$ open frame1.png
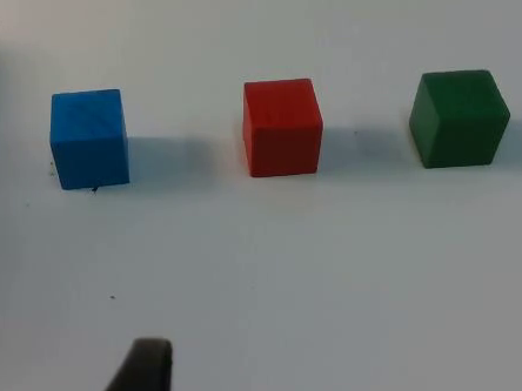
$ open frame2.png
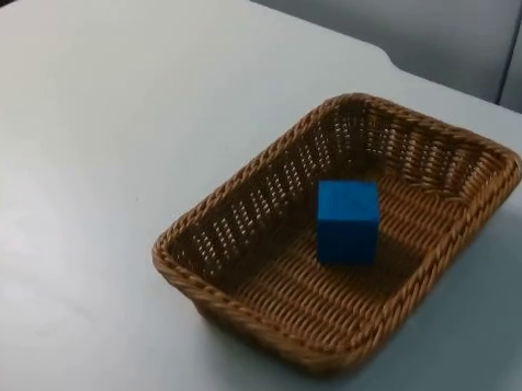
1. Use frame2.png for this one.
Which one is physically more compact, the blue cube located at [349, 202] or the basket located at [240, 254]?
The blue cube.
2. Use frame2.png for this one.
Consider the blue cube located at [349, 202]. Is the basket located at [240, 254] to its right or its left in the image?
Left.
